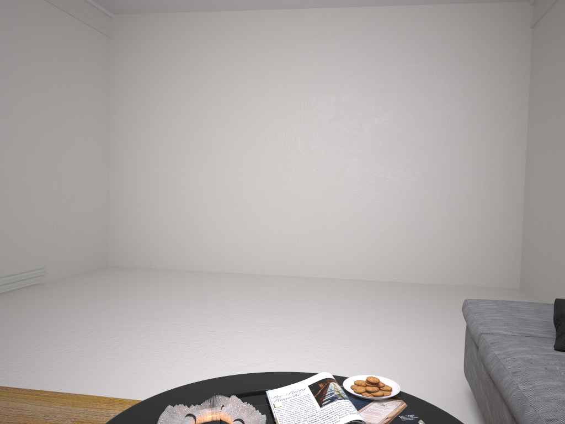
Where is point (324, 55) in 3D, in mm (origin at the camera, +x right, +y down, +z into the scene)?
(262, -1867, 5815)

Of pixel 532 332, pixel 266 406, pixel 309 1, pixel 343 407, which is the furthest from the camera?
pixel 309 1

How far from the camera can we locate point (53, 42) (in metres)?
5.16

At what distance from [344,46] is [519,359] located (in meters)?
4.73

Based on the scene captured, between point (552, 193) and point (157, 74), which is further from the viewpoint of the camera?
point (157, 74)

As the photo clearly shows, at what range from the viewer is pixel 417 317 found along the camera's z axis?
4.13m

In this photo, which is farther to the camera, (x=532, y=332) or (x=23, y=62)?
(x=23, y=62)

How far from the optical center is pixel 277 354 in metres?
3.10

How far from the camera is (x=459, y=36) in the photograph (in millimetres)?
5566

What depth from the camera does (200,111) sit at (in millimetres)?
6084

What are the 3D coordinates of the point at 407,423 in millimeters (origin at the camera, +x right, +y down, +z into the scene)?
(268, 535, 1241)

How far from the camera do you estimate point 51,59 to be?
5139 millimetres

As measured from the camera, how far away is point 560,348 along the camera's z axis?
1809 mm

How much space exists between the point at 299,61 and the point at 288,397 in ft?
16.7

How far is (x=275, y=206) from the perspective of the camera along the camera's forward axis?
5.98 metres

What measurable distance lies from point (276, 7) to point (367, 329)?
401cm

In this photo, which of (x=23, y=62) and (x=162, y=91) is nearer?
(x=23, y=62)

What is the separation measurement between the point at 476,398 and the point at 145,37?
5.73 metres

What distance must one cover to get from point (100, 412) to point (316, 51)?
471 centimetres

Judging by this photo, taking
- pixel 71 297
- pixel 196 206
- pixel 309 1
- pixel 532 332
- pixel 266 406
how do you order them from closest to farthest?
1. pixel 266 406
2. pixel 532 332
3. pixel 71 297
4. pixel 309 1
5. pixel 196 206

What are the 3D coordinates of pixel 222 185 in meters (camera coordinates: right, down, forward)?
(-0.99, -0.33, 6.08)

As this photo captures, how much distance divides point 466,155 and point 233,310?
127 inches

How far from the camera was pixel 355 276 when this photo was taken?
5856 millimetres
